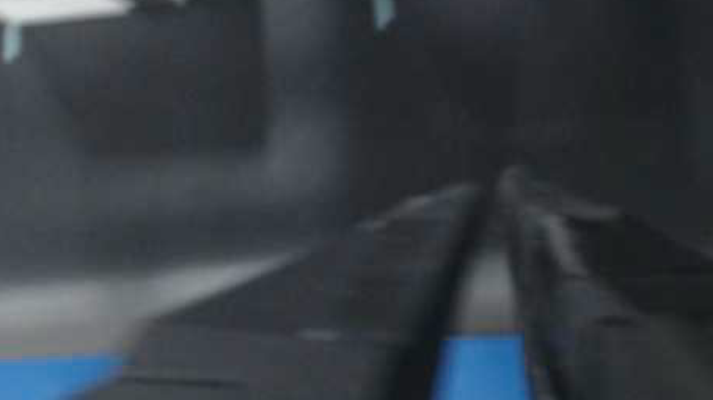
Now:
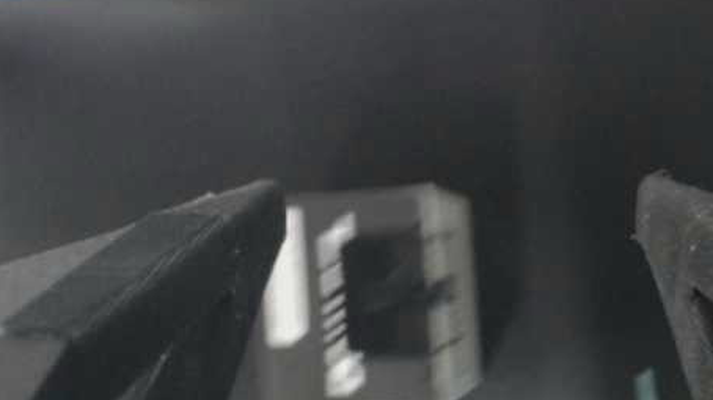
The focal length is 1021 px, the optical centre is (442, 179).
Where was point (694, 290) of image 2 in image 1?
on the gripper
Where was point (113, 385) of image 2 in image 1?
on the gripper
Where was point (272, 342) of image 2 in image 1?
out of view
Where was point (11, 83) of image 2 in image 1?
out of view
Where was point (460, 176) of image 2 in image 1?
out of view
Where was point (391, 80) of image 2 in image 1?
out of view
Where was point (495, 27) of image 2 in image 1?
out of view
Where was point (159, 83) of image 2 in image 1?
out of view
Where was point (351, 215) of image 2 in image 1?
out of view
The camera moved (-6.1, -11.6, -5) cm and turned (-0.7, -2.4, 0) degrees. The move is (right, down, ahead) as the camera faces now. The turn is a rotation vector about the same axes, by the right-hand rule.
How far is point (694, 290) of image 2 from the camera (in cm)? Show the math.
Same point in image 1: it moves with the camera, so can't triangulate
Estimated depth ≈ 14.0 cm
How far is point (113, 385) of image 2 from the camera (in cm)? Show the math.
Same point in image 1: it moves with the camera, so can't triangulate
Estimated depth ≈ 9.4 cm
